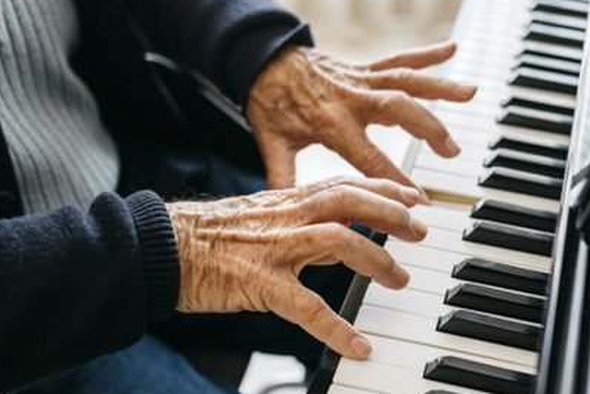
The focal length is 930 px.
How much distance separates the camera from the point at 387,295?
3.14ft

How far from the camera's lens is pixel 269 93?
1.25 m

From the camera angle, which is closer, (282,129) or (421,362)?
(421,362)

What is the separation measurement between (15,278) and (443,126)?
54 centimetres

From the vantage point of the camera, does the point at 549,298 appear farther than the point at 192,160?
No

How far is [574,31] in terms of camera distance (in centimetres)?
135

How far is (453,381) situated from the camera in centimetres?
85

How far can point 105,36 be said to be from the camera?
131 centimetres

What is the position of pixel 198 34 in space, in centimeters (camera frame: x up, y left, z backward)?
(23, 13, -131)

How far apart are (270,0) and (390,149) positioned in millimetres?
1148

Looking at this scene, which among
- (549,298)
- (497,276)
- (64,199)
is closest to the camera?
(549,298)

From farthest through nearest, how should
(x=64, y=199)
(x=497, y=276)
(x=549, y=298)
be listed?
1. (x=64, y=199)
2. (x=497, y=276)
3. (x=549, y=298)

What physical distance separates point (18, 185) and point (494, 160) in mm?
569

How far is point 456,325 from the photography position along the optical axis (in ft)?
2.96

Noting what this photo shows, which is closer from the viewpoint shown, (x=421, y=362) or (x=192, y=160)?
(x=421, y=362)

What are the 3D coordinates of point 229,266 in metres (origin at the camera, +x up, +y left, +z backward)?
(-0.07, 0.06, -0.90)

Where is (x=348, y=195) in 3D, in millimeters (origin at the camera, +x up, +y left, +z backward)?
(1, -52, -898)

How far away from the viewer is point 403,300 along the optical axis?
37.3 inches

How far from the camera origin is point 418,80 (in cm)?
119

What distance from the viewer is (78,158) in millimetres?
1218

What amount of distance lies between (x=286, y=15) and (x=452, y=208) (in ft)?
1.19

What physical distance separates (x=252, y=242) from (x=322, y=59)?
1.33ft

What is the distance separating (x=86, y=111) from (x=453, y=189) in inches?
20.7
